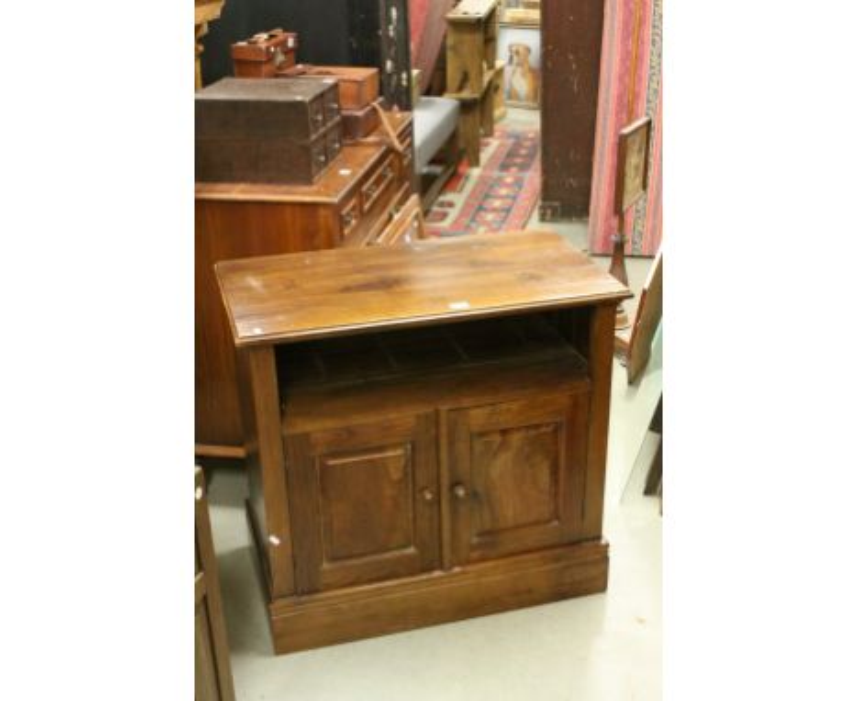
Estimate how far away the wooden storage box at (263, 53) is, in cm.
318.2
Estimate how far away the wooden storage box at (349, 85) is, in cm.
334.0
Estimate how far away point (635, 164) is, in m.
3.684
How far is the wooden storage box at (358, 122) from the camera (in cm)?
331.1
